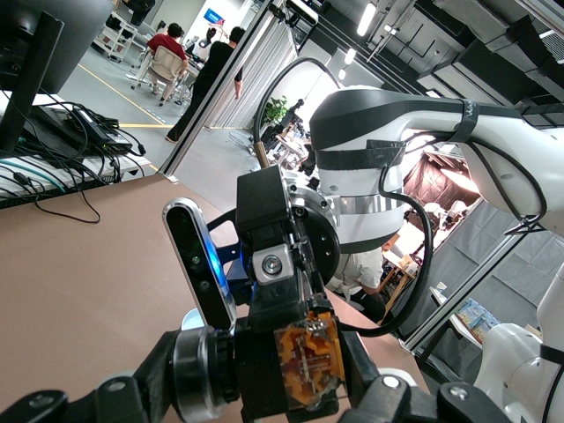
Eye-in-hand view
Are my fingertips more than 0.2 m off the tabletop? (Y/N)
Y
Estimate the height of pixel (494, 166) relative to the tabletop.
0.571 m
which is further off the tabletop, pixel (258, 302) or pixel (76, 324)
pixel (258, 302)
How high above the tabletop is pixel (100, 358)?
0.000 m
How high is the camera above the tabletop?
0.469 m
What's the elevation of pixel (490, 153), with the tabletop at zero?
0.580 m
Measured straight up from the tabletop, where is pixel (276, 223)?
0.422 m
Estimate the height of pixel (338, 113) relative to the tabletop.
0.499 m
